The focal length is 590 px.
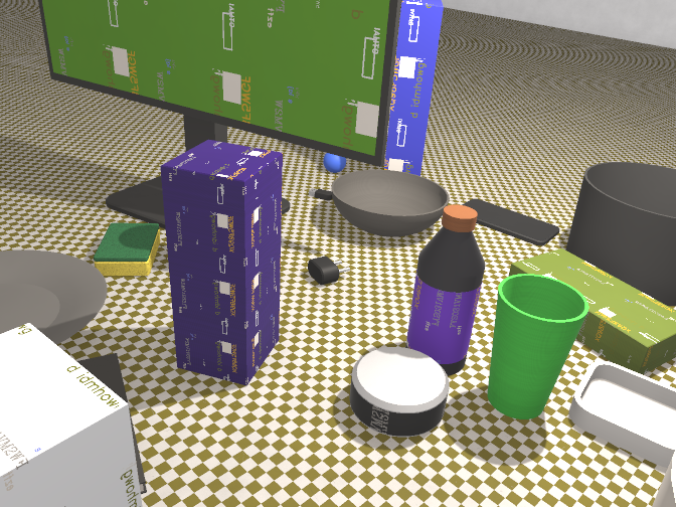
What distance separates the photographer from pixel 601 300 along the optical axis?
0.63 meters

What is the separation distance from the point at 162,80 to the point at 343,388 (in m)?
0.50

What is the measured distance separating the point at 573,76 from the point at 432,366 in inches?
70.15

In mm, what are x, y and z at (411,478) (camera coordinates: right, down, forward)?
(58, 174, 457)

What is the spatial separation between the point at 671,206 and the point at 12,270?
85.2 centimetres

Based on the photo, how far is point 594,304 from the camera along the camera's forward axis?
622 millimetres

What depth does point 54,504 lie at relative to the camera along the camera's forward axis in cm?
21.4

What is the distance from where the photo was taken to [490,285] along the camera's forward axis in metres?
0.72

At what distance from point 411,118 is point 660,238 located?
38.1 cm

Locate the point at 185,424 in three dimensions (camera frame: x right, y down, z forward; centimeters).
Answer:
(-12.5, 14.0, 49.5)

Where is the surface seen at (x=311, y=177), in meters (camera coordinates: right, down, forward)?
(-0.044, -0.128, 0.999)

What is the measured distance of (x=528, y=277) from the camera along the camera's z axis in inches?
20.41

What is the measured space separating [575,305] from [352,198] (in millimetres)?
442

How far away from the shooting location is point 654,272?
687 millimetres

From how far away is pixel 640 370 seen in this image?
0.57 metres

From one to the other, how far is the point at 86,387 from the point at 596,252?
656 mm

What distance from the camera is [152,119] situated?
4.010ft

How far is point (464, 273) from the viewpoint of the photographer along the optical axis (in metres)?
0.51
